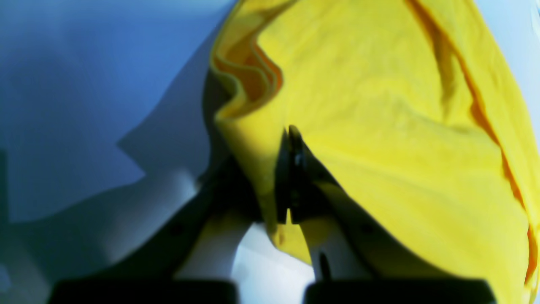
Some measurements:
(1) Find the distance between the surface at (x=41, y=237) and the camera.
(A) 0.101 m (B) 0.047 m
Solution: A
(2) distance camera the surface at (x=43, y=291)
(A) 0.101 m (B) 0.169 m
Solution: A
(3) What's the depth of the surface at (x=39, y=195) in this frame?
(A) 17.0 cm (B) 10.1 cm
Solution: B
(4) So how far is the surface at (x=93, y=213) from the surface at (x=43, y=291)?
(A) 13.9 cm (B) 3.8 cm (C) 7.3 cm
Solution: B
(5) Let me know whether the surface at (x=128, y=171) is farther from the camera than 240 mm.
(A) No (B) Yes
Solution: A
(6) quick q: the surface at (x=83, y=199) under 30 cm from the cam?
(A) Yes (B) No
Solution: A
